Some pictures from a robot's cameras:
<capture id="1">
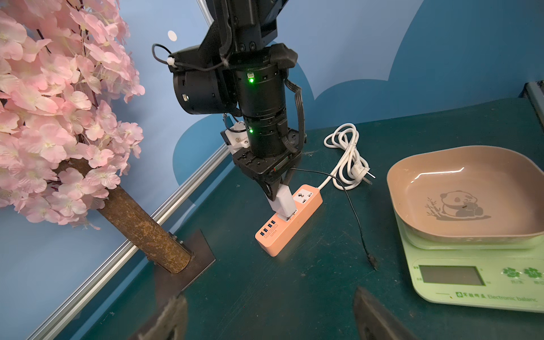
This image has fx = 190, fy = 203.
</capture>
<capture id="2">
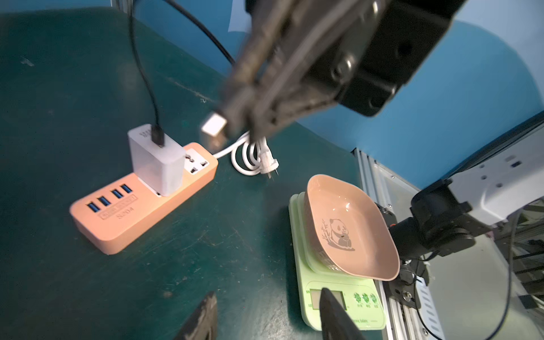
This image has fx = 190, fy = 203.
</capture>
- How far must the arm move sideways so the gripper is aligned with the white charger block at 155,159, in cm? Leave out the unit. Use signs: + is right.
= -10.5
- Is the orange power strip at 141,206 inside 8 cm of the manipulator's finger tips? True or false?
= false
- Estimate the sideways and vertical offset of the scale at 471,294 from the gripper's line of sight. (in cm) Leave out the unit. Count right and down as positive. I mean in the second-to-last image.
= (21.4, 9.9)
